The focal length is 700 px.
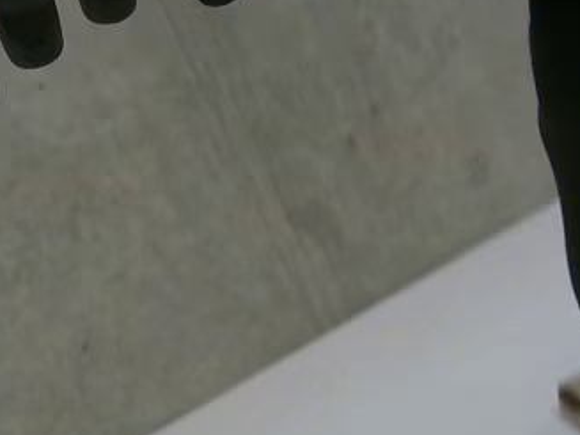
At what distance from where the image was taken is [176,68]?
629 mm

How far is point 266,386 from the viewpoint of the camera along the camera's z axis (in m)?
0.612

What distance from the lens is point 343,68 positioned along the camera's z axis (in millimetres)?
678

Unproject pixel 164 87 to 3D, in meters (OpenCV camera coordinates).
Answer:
(-0.113, -0.115, 0.625)

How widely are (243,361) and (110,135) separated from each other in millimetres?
239

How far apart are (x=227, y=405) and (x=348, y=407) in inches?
5.30

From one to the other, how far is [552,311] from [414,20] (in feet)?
1.049

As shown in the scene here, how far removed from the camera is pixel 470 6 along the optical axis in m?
0.720

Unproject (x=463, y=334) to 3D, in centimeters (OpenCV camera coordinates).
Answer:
(13.6, 9.3, 55.5)

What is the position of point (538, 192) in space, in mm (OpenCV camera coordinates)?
(256, -25, 744)

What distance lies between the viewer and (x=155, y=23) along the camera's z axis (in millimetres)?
623

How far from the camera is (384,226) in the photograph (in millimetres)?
691

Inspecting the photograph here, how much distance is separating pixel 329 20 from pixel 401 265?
245mm

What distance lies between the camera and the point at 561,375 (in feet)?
1.476

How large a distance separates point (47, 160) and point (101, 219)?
69mm

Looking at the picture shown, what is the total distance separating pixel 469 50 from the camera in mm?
719

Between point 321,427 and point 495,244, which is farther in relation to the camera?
point 495,244

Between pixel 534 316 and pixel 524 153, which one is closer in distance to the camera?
pixel 534 316

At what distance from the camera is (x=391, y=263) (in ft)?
2.275
